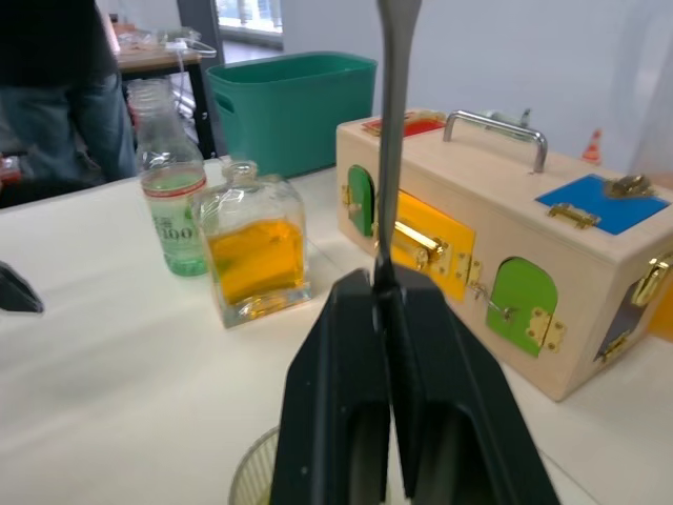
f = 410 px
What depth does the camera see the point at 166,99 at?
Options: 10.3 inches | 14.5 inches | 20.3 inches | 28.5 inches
14.5 inches

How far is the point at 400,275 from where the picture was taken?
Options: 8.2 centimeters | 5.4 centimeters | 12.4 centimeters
8.2 centimeters

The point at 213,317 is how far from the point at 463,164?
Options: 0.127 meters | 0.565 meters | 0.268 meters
0.268 meters

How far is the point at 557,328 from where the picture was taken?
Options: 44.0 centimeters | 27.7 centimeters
27.7 centimeters

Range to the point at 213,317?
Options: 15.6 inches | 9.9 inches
15.6 inches

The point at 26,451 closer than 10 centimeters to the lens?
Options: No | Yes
No

